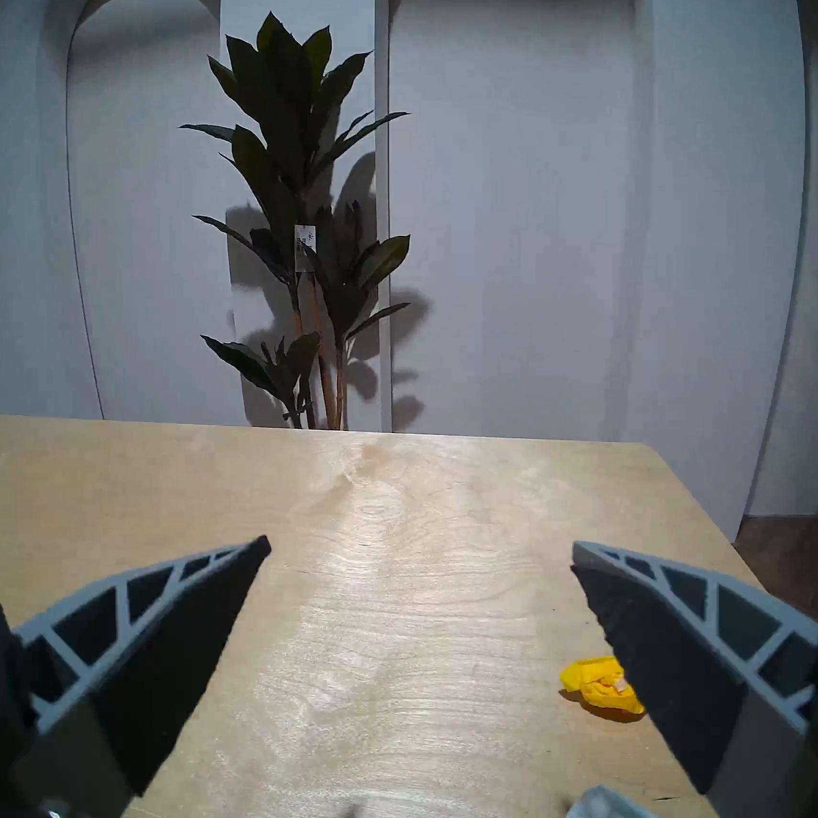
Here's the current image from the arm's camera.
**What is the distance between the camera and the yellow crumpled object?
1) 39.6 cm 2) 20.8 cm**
2) 20.8 cm

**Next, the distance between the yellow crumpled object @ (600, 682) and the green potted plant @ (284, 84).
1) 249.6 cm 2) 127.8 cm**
2) 127.8 cm

